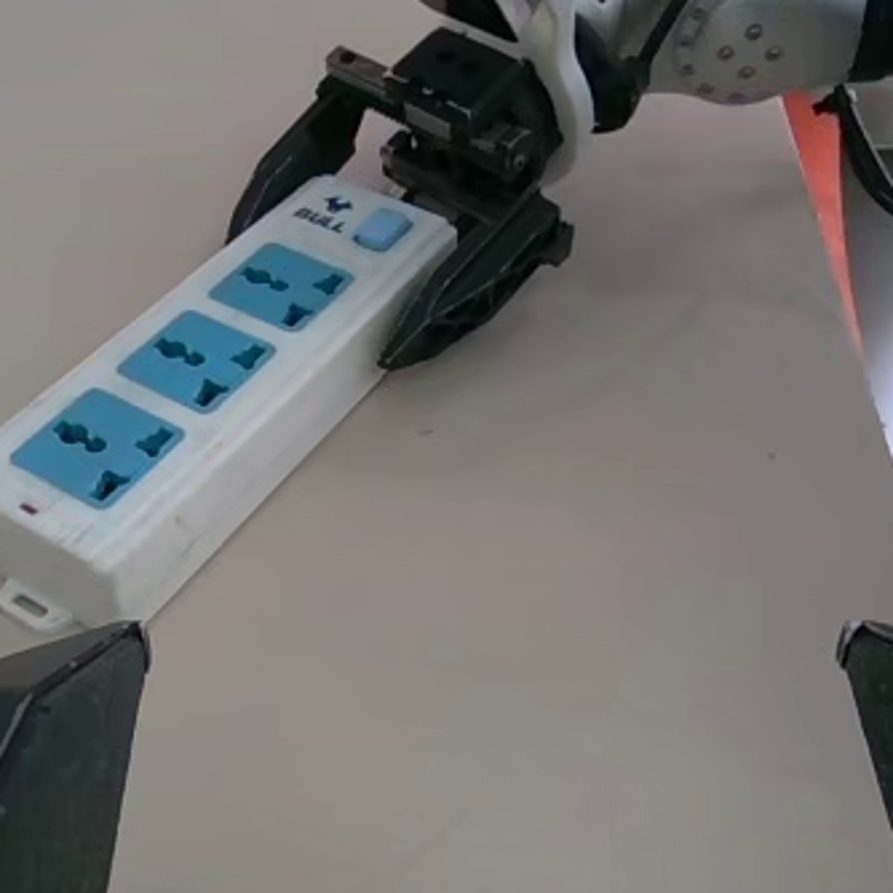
Would you mind estimating how wide the strip is, in mm? A rough figure will do.
Probably around 65 millimetres.
